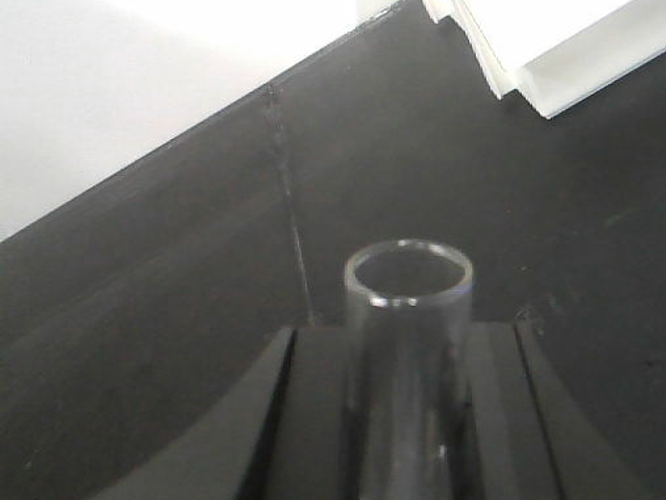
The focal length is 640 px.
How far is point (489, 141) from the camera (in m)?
0.38
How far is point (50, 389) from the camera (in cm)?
41.6
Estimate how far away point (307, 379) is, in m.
0.09
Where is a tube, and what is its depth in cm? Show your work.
Pixel: (409, 286)
Endpoints: (350, 394), (462, 394)
Apparent size = 462 - 350 = 112 px
True size ≈ 1.6 cm
Depth = focal length * true size / apparent size = 640 * 1.6 / 112 = 9.1 cm
